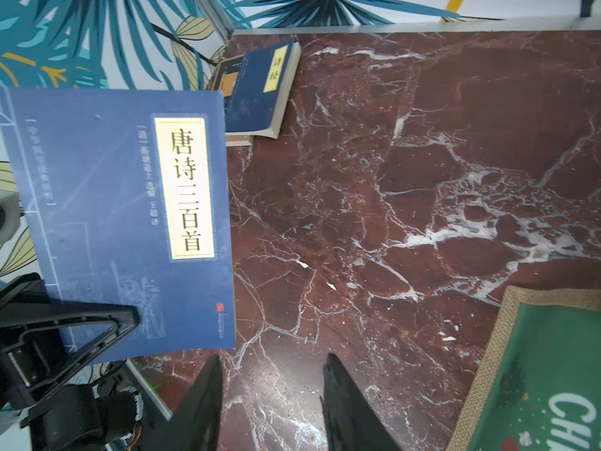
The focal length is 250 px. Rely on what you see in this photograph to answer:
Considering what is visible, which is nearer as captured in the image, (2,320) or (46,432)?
(2,320)

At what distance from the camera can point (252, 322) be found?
1.305 ft

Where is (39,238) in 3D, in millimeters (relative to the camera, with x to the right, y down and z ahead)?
(-173, 8, 147)

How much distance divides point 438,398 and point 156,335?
0.30 metres

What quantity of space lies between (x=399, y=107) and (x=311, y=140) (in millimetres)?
141

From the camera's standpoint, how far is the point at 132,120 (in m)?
0.15

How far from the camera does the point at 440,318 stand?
1.060 feet

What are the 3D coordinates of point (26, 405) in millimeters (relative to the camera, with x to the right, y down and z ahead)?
(-186, 115, 152)

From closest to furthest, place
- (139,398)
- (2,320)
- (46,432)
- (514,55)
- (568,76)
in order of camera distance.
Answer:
(2,320), (46,432), (568,76), (514,55), (139,398)

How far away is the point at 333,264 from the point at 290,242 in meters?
0.08

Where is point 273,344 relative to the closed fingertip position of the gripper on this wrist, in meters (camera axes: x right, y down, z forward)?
(-0.031, 0.116, 0.283)

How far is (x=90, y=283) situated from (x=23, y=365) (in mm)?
60

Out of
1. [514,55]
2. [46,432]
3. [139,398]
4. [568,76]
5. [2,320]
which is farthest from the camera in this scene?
[139,398]

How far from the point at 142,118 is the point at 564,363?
0.33 m

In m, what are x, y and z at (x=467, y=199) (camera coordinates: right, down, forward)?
(0.208, -0.031, 0.348)

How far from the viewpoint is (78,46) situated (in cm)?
41.7

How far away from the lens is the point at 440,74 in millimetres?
404

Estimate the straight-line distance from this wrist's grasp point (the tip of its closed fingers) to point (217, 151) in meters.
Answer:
0.13

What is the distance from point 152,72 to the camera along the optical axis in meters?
0.54

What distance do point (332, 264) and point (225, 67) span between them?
0.49 metres

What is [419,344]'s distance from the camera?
1.059 ft

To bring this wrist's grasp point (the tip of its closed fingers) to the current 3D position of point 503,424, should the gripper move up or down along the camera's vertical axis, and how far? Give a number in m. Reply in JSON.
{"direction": "down", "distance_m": 0.105}

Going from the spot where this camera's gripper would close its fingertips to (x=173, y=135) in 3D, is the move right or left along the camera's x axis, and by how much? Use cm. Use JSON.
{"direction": "left", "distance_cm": 7.1}

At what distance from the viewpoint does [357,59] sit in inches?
18.21

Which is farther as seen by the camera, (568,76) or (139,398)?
(139,398)

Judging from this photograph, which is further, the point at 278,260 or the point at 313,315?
the point at 278,260

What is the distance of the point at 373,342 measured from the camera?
1.110 ft
